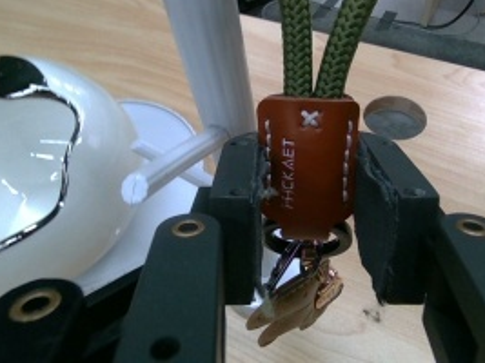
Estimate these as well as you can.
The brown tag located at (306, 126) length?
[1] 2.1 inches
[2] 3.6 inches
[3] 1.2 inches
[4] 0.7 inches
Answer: [3]
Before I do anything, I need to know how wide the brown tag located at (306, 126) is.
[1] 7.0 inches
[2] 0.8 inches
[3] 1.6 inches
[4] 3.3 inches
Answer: [2]
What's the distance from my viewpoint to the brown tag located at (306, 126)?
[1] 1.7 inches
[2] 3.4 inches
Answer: [2]
